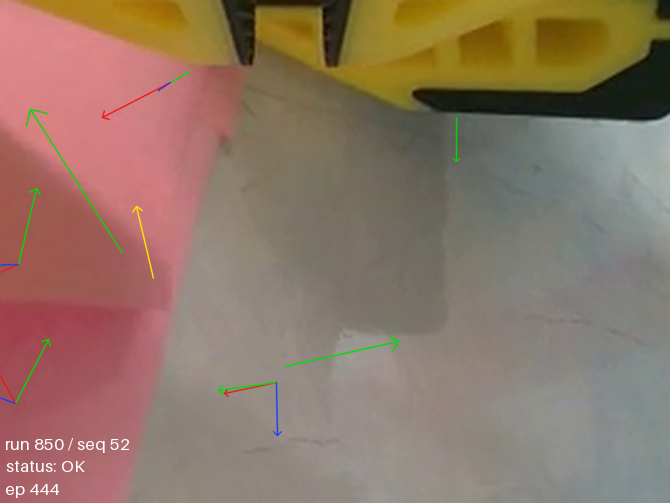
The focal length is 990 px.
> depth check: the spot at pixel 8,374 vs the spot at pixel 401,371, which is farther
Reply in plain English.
When the spot at pixel 8,374 and the spot at pixel 401,371 are compared by camera distance, the farther is the spot at pixel 401,371.
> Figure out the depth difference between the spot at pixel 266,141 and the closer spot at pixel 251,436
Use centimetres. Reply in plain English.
With the spot at pixel 251,436 set to zero depth, the spot at pixel 266,141 sits at 2.3cm.
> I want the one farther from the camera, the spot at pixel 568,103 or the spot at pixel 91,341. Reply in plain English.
Of the spot at pixel 568,103 and the spot at pixel 91,341, the one farther from the camera is the spot at pixel 568,103.
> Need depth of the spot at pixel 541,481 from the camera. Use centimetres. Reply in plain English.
The spot at pixel 541,481 has a depth from the camera of 16.0cm.
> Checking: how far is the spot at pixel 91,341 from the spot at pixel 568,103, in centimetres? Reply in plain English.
The real-world distance between the spot at pixel 91,341 and the spot at pixel 568,103 is approximately 8.2cm.
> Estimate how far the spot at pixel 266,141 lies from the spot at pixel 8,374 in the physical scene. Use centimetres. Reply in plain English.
The spot at pixel 8,374 and the spot at pixel 266,141 sit about 5.7cm from each other.
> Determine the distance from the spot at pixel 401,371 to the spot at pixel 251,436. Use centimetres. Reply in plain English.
The straight-line distance between the spot at pixel 401,371 and the spot at pixel 251,436 is 3.3cm.
